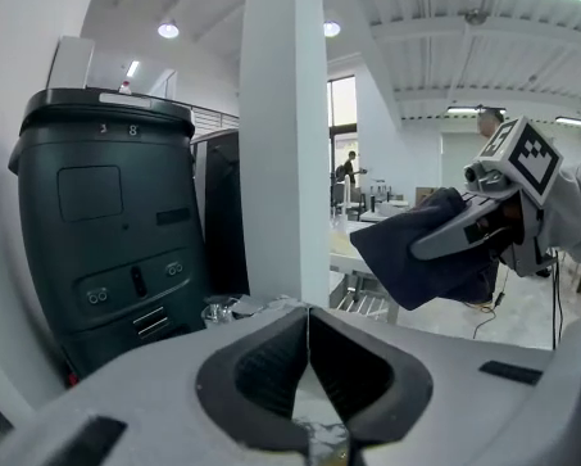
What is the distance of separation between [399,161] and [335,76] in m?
2.879

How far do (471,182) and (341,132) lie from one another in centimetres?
558.8

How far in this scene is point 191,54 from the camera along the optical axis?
3.651 m

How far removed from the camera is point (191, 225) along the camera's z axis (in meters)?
0.598

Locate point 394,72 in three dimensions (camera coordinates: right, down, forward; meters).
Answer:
(1.578, -2.457, 2.139)

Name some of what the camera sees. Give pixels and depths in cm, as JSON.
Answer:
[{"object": "cloth", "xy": [396, 256], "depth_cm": 19.8}]

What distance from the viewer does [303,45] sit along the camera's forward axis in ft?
1.362

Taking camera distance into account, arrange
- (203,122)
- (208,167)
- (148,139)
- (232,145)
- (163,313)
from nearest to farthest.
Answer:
1. (148,139)
2. (163,313)
3. (232,145)
4. (208,167)
5. (203,122)

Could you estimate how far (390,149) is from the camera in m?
4.196

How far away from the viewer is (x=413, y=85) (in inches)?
94.50

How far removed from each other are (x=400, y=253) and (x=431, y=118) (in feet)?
17.582

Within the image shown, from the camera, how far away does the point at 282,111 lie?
465 mm

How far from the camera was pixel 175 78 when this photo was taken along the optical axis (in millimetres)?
3843

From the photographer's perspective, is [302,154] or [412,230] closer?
[412,230]

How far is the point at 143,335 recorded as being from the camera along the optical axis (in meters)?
0.454

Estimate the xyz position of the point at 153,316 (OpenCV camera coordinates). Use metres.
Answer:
(-0.398, 0.247, 0.486)

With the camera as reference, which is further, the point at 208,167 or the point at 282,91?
the point at 208,167

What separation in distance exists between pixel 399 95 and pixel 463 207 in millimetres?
4031
